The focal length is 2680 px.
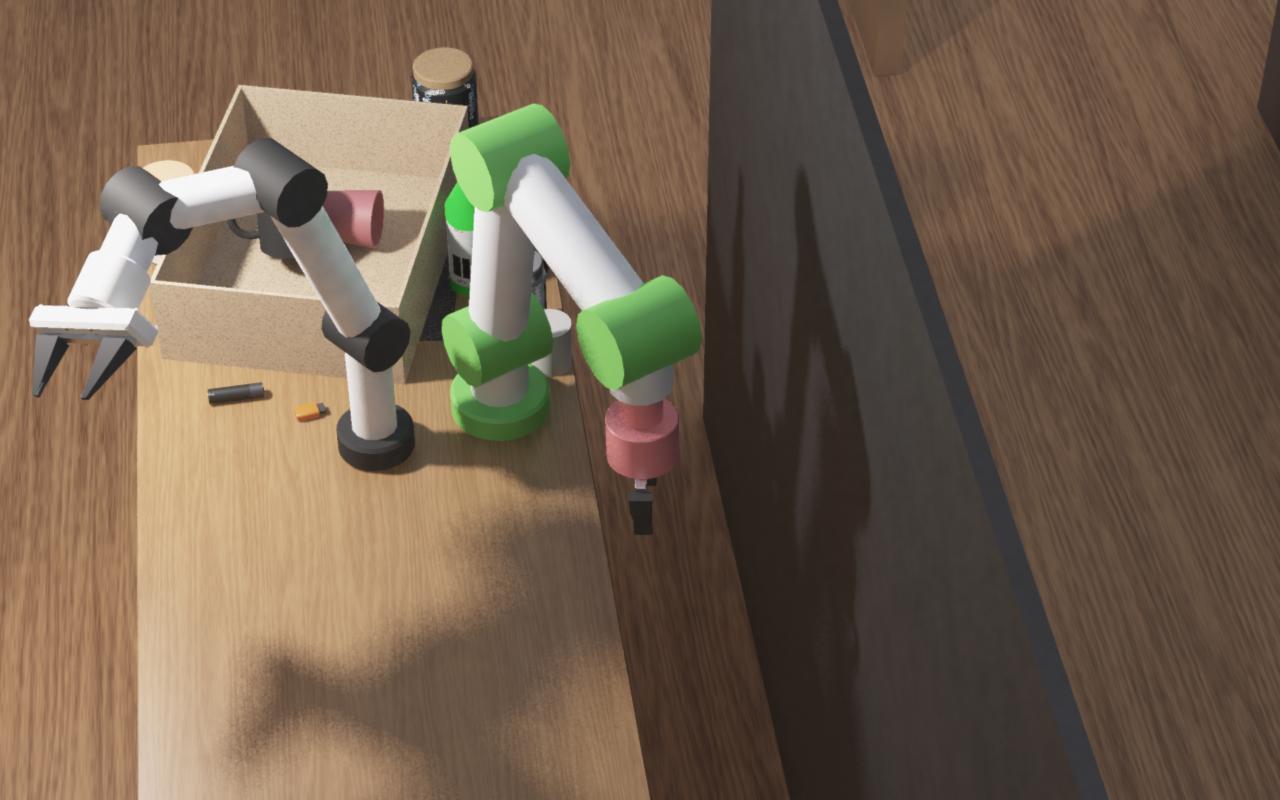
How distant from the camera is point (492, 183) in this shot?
9.236ft

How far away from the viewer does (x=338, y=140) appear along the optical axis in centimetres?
347.5

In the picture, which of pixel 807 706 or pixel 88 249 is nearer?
pixel 807 706

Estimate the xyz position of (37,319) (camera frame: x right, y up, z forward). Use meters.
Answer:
(-0.618, 0.083, 2.750)

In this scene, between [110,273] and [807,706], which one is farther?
[807,706]

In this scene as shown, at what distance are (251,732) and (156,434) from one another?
0.482 metres

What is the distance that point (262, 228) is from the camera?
3294mm

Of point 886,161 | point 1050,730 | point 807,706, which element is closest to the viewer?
point 1050,730

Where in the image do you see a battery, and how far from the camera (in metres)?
(235,393), 3.167 metres

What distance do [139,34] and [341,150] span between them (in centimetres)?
143.2

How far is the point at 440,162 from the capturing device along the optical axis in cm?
347.4

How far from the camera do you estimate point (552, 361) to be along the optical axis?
319.4 centimetres

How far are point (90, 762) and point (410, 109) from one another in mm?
964

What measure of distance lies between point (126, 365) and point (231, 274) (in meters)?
0.838

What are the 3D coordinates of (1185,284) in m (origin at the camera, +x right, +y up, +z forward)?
(0.869, 0.184, 4.270)

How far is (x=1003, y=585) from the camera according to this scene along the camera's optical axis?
2172mm

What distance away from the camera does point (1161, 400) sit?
13.348ft

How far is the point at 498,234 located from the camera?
2912 millimetres
